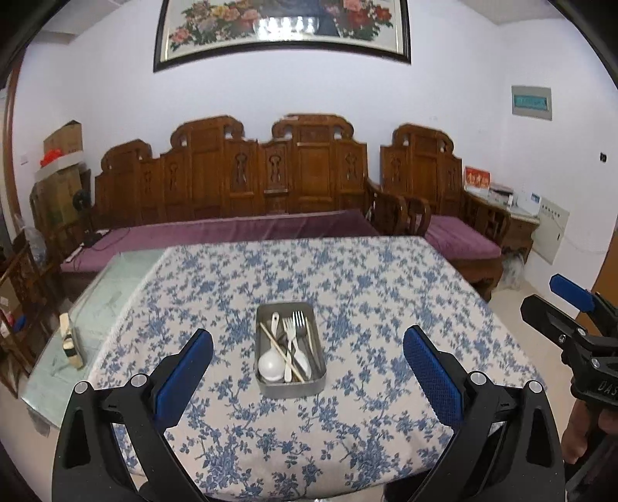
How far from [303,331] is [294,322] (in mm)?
28

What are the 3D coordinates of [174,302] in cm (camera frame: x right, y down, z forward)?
(-37.5, 11.0, 58.3)

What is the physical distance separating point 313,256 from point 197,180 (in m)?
1.081

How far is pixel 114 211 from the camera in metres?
1.350

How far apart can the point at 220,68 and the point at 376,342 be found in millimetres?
1729

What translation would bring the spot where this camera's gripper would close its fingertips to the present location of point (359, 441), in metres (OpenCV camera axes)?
(0.082, 0.254, 0.169)

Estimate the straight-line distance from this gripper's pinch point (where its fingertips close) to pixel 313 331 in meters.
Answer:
0.390

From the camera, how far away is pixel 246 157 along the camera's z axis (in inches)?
54.08

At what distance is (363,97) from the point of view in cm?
127.2

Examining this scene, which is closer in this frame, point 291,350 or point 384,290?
point 291,350

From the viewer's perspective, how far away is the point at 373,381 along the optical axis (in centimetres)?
40.2

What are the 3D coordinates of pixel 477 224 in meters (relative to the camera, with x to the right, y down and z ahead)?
(1.193, -0.269, 1.359)

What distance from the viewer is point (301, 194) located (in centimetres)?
146.7

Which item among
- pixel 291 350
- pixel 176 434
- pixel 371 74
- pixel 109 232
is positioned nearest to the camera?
pixel 176 434

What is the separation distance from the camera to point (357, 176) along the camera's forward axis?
57.57 inches

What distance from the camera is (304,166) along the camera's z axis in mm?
1421

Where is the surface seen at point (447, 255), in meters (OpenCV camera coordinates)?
(0.706, -0.038, 1.058)

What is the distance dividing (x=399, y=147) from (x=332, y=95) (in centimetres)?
57.7

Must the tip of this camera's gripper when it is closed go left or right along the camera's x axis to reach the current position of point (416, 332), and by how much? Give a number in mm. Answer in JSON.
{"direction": "right", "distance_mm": 52}

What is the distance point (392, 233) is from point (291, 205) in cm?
68.3

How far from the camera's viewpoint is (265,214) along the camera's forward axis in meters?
1.487

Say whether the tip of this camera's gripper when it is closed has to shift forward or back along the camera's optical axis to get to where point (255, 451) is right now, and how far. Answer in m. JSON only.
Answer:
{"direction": "forward", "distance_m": 0.151}

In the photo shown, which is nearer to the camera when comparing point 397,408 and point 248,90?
point 397,408

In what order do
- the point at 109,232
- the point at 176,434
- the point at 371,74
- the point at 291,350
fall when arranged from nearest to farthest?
the point at 176,434 < the point at 291,350 < the point at 371,74 < the point at 109,232

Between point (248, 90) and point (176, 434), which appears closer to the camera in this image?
point (176, 434)

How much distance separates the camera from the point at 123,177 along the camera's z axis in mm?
1289

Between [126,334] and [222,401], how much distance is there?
1.102ft
